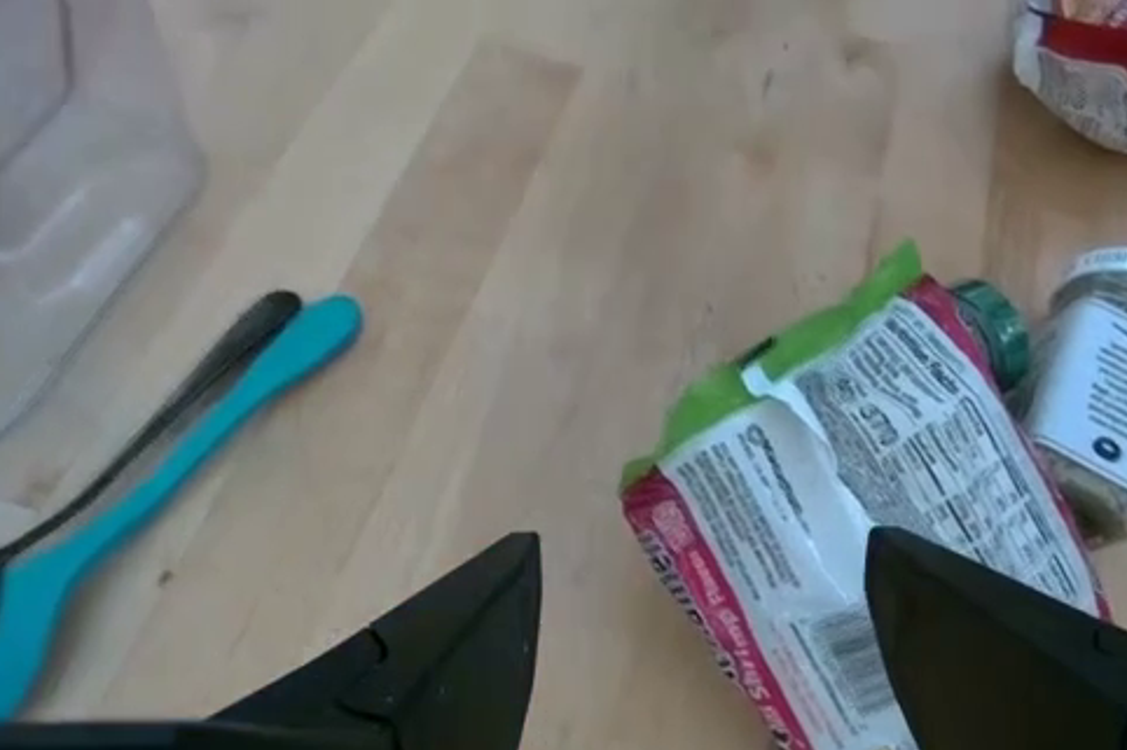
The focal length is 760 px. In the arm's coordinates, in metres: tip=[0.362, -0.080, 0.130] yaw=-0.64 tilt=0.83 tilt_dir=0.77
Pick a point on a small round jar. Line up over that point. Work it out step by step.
Small round jar: pixel (1114, 367)
Going straight down, the gripper lands at: (588, 682)
Offset right in the picture ≈ 0.162 m
Offset up in the picture ≈ 0.093 m
Picture right, in the arm's axes = (cos(yaw), sin(yaw)) = (cos(-0.64), sin(-0.64)) = (0.802, -0.597)
Picture up, in the arm's axes = (-sin(yaw), cos(yaw)) = (0.597, 0.802)
Move = offset right * picture right + offset up * picture up = 0.162 * (0.802, -0.597) + 0.093 * (0.597, 0.802) = (0.185, -0.022) m
New position = tip + move = (0.362, -0.080) + (0.185, -0.022) = (0.547, -0.102) m
Length of the move = sqrt(0.185^2 + (-0.022)^2) = 0.186 m
Lined up to begin with (within 0.02 m)? 0.186 >= 0.02, so no
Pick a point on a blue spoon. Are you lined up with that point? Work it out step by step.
Blue spoon: pixel (43, 578)
Going straight down, the gripper lands at: (588, 682)
Offset right in the picture ≈ -0.157 m
Offset up in the picture ≈ 0.024 m
Picture right, in the arm's axes = (cos(yaw), sin(yaw)) = (cos(-0.64), sin(-0.64)) = (0.802, -0.597)
Picture up, in the arm's axes = (-sin(yaw), cos(yaw)) = (0.597, 0.802)
Move = offset right * picture right + offset up * picture up = -0.157 * (0.802, -0.597) + 0.024 * (0.597, 0.802) = (-0.112, 0.113) m
New position = tip + move = (0.362, -0.080) + (-0.112, 0.113) = (0.250, 0.033) m
Length of the move = sqrt((-0.112)^2 + 0.113^2) = 0.159 m
Lined up (within 0.02 m)? 0.159 >= 0.02, so no
